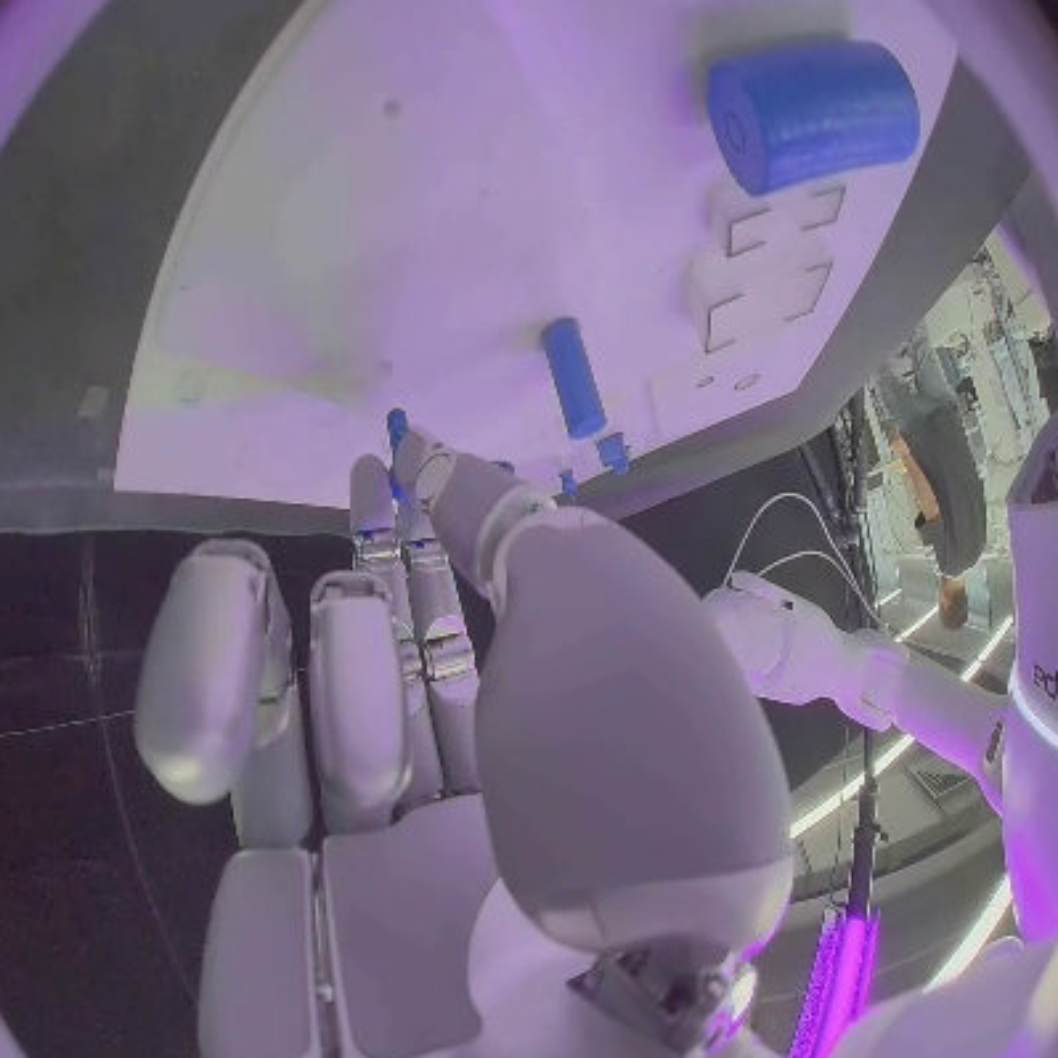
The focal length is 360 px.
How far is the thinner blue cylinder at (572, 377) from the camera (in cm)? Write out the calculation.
True size ≈ 4.3 cm
Edge pixels: (556, 322), (590, 437)
Apparent size = √((590 − 556)² + (437 − 322)²) = 120 px
Depth = focal length × true size / apparent size = 360 × 4.3 / 120 = 12.9 cm
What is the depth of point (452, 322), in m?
0.13
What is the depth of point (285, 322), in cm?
10.0
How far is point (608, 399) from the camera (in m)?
0.23
